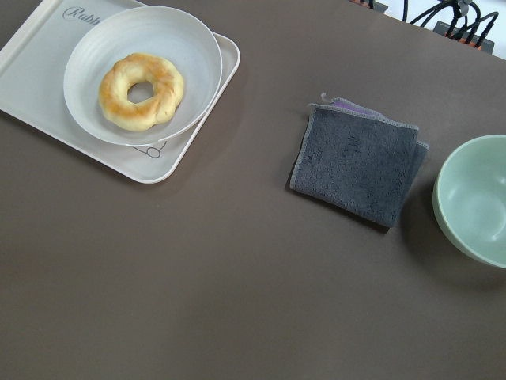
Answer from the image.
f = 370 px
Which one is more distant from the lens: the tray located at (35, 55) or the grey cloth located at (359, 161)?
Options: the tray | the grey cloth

the tray

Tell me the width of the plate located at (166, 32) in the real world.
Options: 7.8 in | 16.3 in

7.8 in

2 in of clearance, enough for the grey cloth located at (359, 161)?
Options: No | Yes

No

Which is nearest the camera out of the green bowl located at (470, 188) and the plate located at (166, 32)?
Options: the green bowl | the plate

the green bowl

